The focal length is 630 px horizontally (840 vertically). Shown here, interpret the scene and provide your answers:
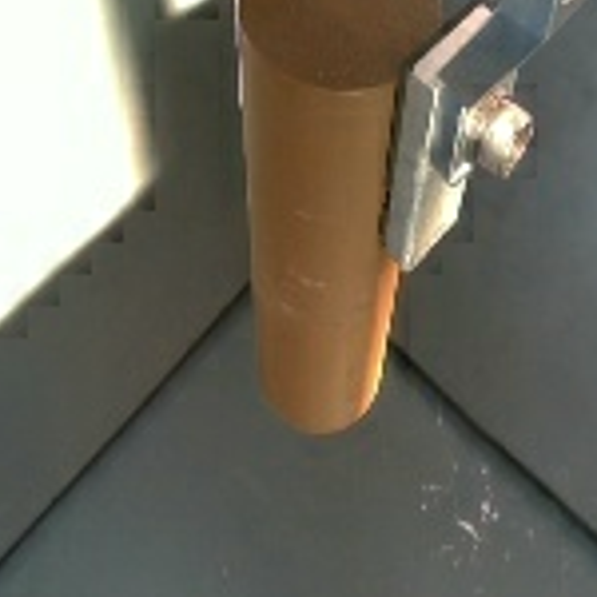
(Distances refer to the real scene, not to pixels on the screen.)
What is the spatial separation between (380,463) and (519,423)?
0.264 ft

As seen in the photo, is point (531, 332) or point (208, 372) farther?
point (208, 372)

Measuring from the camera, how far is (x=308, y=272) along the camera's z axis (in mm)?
137

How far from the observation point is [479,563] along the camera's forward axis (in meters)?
0.339

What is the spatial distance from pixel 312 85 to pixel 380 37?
0.054 ft

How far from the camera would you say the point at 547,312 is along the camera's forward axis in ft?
1.137

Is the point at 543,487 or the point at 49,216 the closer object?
the point at 49,216

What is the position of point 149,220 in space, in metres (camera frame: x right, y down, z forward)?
(-0.087, -0.034, 0.362)

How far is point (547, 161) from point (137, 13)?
0.234m

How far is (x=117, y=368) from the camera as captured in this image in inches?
14.18

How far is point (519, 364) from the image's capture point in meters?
0.353

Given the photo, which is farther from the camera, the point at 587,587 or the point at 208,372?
the point at 208,372

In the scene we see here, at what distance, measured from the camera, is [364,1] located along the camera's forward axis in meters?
0.120

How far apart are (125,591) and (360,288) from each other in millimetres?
244

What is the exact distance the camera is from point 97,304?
1.141 feet

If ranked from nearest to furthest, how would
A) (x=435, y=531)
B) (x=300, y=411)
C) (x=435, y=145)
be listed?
(x=435, y=145), (x=300, y=411), (x=435, y=531)

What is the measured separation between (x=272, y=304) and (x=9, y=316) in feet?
0.716

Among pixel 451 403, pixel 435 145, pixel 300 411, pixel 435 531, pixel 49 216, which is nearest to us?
pixel 435 145

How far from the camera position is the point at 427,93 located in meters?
0.104

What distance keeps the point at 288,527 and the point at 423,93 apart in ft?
0.888

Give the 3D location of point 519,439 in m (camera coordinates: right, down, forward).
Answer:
(0.125, 0.060, 0.353)

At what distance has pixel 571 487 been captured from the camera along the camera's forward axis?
0.341 meters

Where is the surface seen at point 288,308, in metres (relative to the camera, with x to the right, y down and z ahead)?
(-0.002, 0.002, 0.147)
